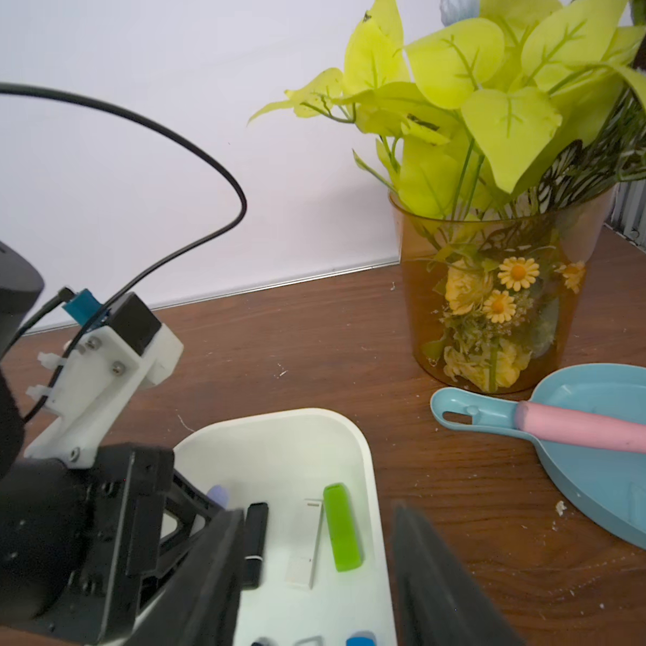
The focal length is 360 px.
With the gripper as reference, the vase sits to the right.
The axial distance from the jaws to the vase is 20.0 cm.
